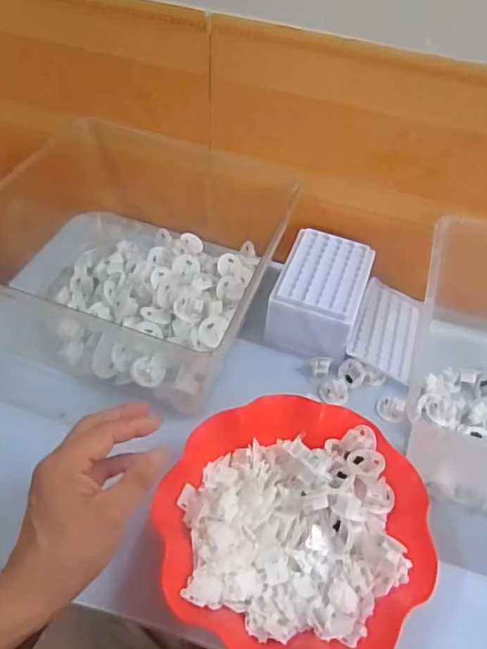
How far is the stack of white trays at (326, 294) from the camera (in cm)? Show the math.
Opposite edges: (335, 235), (298, 355)
Physical size ~ 14.9 cm
Size in the image = sqrt((335 - 298)**2 + (355 - 235)**2) = 126 px
Focal length ~ 540 px
Distance = focal length * physical size / size in the image = 540 * 14.9 / 126 = 63.9 cm
